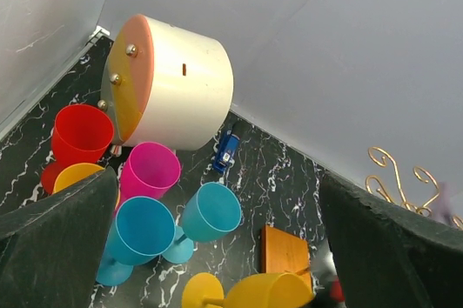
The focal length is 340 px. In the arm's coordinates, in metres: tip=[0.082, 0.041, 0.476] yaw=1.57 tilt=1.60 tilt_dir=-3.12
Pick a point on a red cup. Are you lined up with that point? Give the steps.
Red cup: pixel (83, 132)
Going straight down, the gripper lands: below the image
Offset right in the image ≈ -0.047 m
Offset up in the image ≈ 0.277 m
Image right, in the arm's axes = (cos(yaw), sin(yaw)) = (cos(1.57), sin(1.57)) = (0.001, 1.000)
Image up, in the arm's axes = (-sin(yaw), cos(yaw)) = (-1.000, 0.001)
Move = offset right × image right + offset up × image up = -0.047 × (0.001, 1.000) + 0.277 × (-1.000, 0.001) = (-0.277, -0.047) m
Target = tip + move = (0.082, 0.041) + (-0.277, -0.047) = (-0.195, -0.006) m
Length of the move = √((-0.277)² + (-0.047)²) = 0.281 m
Lined up (within 0.02 m)? 0.281 ≥ 0.02, so no
